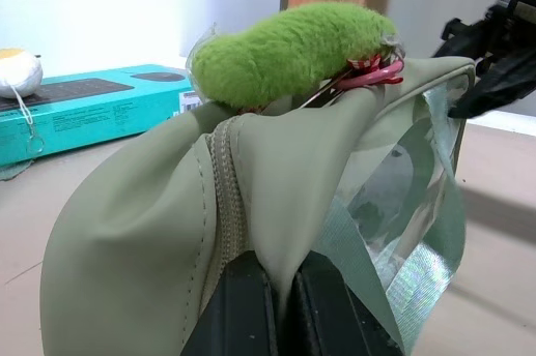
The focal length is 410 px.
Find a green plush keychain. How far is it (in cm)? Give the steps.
Location: (302, 46)
Opposite edges: (279, 14), (308, 90)
Size in pixels = sqrt((308 - 279)^2 + (90 - 14)^2) = 81 px
Actual size: about 2.4 cm
Distance from the camera = focal length * actual size / size in pixels = 410 * 2.4 / 81 = 12.1 cm
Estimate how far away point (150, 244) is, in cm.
10.2
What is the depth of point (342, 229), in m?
0.112
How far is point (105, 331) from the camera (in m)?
0.109
